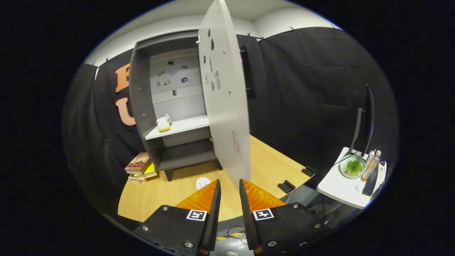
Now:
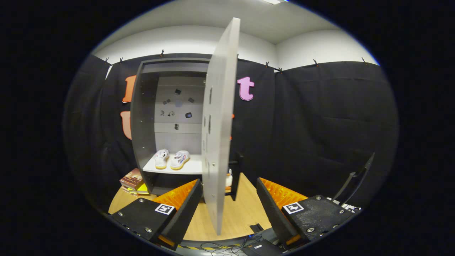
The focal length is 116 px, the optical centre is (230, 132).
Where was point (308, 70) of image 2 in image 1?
[287, 34]
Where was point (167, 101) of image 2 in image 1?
[161, 73]
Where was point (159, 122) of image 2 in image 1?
[156, 93]
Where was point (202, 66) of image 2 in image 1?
[192, 33]
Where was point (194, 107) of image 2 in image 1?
[189, 72]
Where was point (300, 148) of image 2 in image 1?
[299, 100]
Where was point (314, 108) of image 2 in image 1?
[301, 62]
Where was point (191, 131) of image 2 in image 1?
[189, 93]
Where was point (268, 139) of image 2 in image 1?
[265, 99]
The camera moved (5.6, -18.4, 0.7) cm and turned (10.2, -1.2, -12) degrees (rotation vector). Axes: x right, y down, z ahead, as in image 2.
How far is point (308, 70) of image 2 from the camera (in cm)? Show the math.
In image 1: (287, 34)
Lens distortion: too large to triangulate
Depth ≈ 72.0 cm
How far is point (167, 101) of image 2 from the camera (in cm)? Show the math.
In image 1: (161, 73)
Lens distortion: too large to triangulate
Depth ≈ 61.1 cm
